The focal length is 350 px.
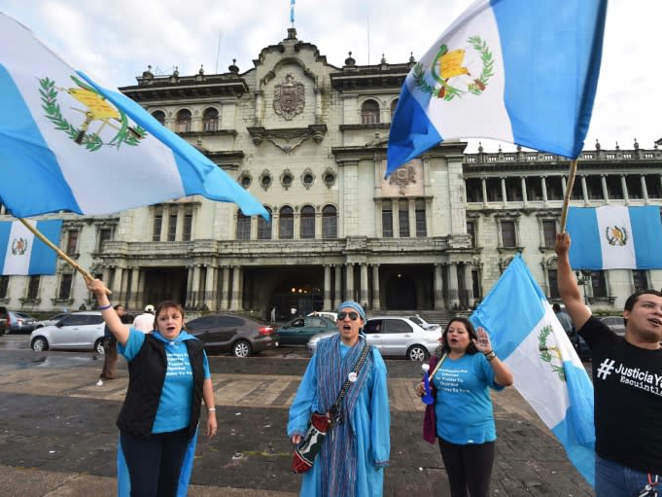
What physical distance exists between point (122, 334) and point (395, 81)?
100 feet

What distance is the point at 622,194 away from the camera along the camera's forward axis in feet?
97.1

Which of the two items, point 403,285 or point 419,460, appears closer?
point 419,460

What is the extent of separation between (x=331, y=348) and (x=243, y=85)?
31.5 m

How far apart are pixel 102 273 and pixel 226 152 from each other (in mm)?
15071

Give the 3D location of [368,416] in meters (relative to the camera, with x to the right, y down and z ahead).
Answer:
(0.29, 1.29, 2.68)

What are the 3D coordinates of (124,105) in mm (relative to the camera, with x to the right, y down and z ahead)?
(-2147, -1494, 3744)

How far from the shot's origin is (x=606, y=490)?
206 centimetres

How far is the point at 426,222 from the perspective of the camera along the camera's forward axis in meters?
26.2

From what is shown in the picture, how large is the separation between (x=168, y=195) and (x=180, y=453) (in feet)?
8.99

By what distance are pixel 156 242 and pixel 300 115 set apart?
609 inches

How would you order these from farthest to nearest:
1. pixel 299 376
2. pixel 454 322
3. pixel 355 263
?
pixel 355 263 > pixel 299 376 > pixel 454 322

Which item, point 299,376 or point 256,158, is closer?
point 299,376

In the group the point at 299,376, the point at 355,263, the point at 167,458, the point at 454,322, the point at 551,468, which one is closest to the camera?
the point at 167,458

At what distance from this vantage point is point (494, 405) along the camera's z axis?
256 inches

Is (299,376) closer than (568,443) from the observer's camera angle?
No

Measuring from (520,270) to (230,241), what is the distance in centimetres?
2491

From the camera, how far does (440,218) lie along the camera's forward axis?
2600 cm

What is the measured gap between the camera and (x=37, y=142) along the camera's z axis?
401 centimetres

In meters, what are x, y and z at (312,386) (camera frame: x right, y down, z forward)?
(-0.14, 1.11, 2.82)

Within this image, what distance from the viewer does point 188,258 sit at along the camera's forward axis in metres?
27.3

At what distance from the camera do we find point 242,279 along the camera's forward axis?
27.4m

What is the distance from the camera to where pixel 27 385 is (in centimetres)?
791
